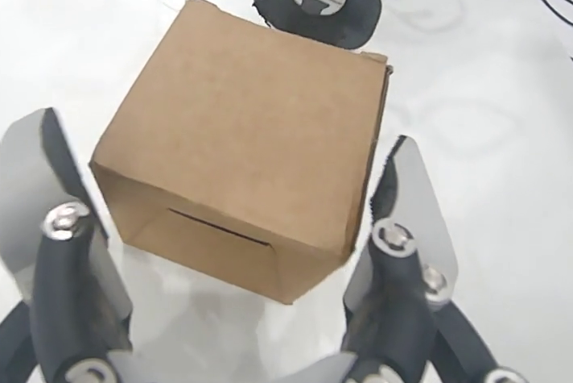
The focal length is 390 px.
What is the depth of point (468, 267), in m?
0.189
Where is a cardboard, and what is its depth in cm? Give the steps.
Position in the image: (231, 164)
Opposite edges: (117, 112), (364, 189)
Apparent span = sqrt((364 - 117)**2 + (189 - 112)**2) = 259 px
Physical span ~ 7.9 cm
Distance from the camera = focal length * physical span / apparent span = 390 * 7.9 / 259 = 11.9 cm
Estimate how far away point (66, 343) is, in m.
0.063
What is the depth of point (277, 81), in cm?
13.1
